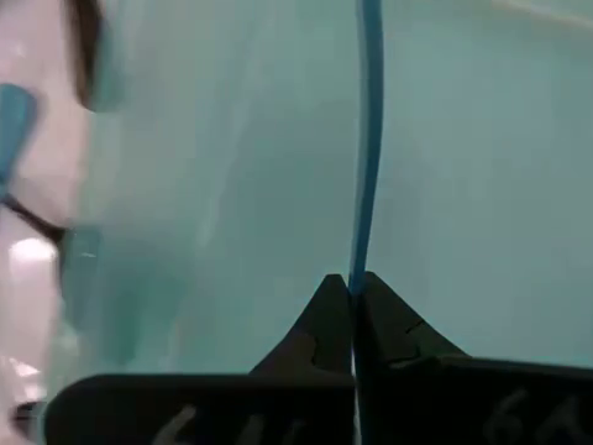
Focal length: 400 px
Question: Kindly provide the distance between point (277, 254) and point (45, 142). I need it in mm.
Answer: 115 mm

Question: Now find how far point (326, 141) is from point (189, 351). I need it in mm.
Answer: 107 mm

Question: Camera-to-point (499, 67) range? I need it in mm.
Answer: 130 mm

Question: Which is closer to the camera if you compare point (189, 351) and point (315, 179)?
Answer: point (315, 179)

